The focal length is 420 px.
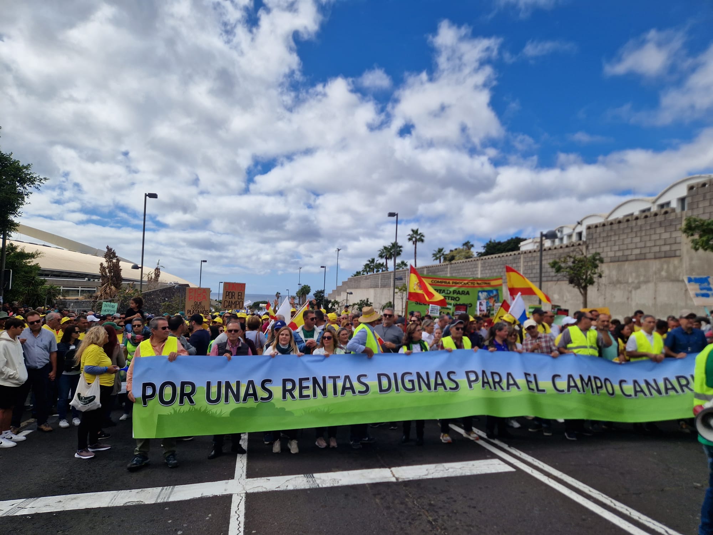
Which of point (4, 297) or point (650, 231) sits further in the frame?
point (4, 297)

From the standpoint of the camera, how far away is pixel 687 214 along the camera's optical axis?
69.6 feet

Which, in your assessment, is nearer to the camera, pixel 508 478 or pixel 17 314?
pixel 508 478

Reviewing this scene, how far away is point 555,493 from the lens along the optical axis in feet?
13.9

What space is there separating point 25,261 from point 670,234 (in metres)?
48.7

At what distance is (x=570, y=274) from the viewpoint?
24.5 metres

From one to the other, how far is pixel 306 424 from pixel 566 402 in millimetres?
3633

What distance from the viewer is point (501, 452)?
17.8 ft

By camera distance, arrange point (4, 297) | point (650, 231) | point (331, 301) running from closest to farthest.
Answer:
point (650, 231), point (4, 297), point (331, 301)

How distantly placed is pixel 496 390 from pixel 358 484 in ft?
8.00

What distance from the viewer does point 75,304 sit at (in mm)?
25609

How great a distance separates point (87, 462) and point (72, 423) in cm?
224

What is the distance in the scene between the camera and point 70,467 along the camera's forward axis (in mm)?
4934

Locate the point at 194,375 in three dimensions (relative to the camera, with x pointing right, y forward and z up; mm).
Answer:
(-2003, 5223, -1332)

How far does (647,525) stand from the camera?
143 inches

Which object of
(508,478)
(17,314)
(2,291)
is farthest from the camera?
(2,291)

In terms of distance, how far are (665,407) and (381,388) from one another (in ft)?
13.9

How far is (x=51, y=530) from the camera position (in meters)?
3.52

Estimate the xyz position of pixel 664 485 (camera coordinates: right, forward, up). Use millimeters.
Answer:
(3261, 4461, -2311)

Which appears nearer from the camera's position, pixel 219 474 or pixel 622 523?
pixel 622 523

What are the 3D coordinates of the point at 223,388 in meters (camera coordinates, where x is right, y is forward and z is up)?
(-1.66, 5.25, -1.51)

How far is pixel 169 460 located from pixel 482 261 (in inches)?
1432

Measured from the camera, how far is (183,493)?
4219 mm
